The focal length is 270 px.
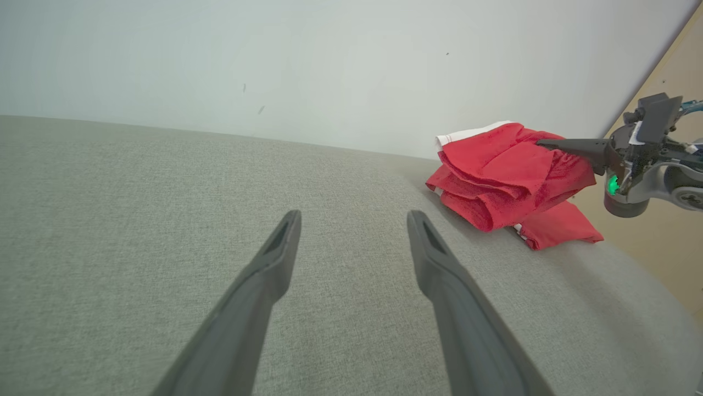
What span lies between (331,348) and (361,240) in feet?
0.361

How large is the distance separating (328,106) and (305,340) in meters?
0.461

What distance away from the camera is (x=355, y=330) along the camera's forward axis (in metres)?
0.192

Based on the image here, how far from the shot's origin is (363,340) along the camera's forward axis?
0.188 meters

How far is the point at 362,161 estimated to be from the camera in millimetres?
418

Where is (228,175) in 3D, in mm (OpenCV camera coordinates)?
(-136, -37, 284)

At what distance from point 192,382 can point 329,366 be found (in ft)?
0.463

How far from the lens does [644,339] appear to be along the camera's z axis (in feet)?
0.963

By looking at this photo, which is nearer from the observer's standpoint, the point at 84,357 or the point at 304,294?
the point at 84,357

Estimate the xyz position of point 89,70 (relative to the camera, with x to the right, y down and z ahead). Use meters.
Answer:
(-0.386, -0.203, 0.361)

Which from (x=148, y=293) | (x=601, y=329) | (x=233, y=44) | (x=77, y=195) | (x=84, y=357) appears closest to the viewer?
(x=84, y=357)

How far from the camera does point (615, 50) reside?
70.8cm

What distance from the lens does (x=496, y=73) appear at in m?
0.629

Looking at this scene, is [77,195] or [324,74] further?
[324,74]

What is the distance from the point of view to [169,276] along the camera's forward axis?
179mm

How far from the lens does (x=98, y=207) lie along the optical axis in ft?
0.671

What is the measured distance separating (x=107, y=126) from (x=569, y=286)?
23.37 inches
